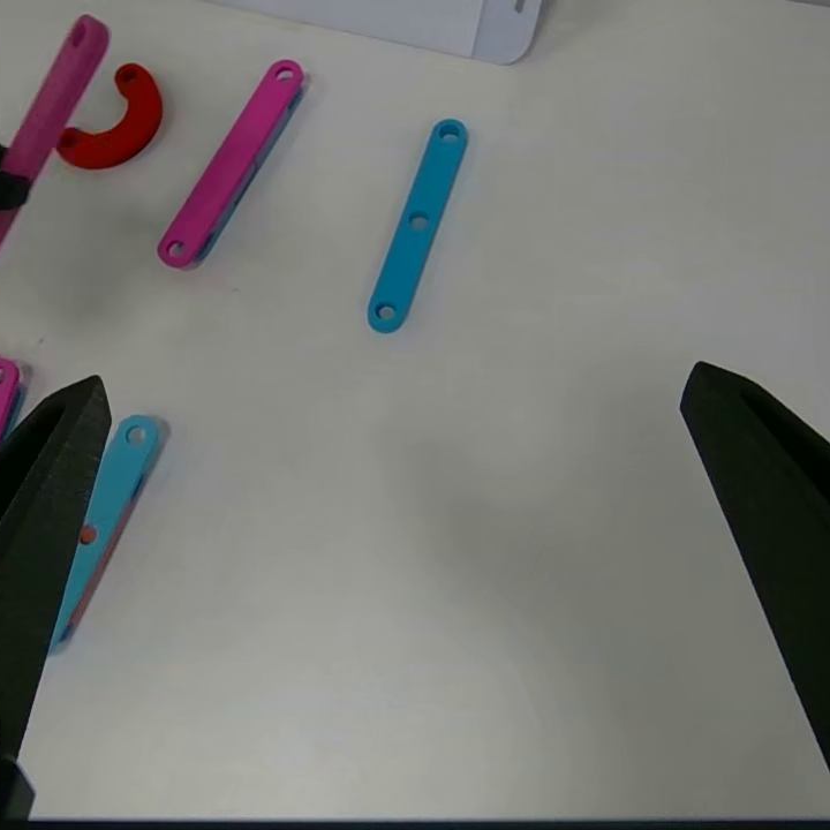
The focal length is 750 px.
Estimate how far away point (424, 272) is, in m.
0.366
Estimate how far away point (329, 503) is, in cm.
33.9
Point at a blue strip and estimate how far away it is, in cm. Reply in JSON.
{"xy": [422, 214], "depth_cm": 36.9}
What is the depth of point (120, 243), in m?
0.397
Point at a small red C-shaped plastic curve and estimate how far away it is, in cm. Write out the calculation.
Pixel: (95, 151)
Edge pixels: (80, 167), (154, 82)
Span in the image = √((154 - 80)² + (167 - 82)²) = 113 px
Physical span ≈ 6.3 cm
Depth = focal length × physical span / span in the image = 750 × 6.3 / 113 = 41.8 cm
